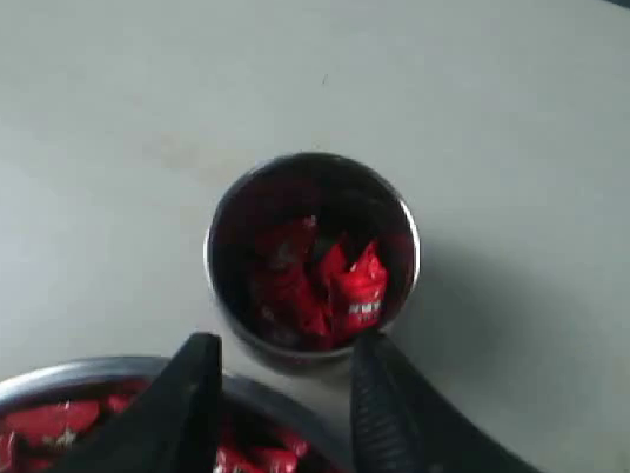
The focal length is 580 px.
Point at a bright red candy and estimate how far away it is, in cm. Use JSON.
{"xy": [51, 426], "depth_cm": 20.7}
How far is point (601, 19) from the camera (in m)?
0.282
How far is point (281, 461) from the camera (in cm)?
21.4
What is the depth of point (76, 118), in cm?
27.6
